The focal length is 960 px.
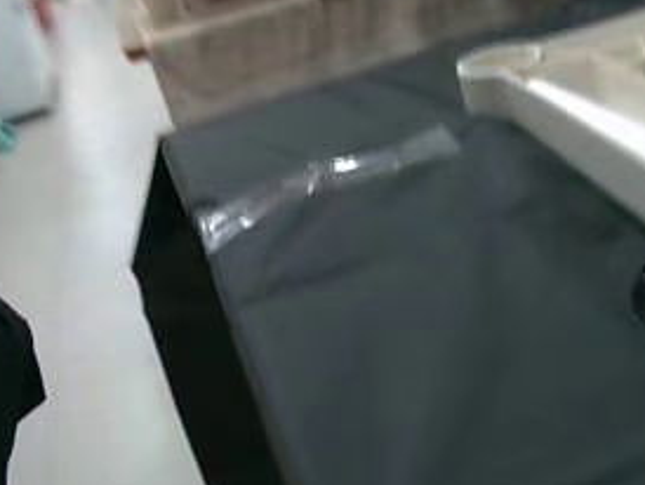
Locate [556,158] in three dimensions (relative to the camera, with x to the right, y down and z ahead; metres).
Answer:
(0.136, -0.049, 0.565)

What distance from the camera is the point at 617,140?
1.636 feet

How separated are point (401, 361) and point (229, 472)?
0.627m

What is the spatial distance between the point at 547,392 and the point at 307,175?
0.989 feet

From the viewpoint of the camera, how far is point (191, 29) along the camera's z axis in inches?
49.47

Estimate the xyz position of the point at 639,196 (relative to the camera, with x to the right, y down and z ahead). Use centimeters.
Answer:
(15.5, -2.3, 47.8)

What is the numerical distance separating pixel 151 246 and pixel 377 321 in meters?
0.465

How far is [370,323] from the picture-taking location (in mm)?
450

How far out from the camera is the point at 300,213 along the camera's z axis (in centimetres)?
58.6

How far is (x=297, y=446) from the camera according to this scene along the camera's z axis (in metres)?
0.385

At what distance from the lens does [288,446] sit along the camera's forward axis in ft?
1.271

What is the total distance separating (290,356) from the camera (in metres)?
0.443

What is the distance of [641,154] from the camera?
473mm

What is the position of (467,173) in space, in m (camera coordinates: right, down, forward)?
(0.086, -0.041, 0.575)

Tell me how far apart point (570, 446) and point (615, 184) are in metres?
0.197

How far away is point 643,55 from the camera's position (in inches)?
23.68
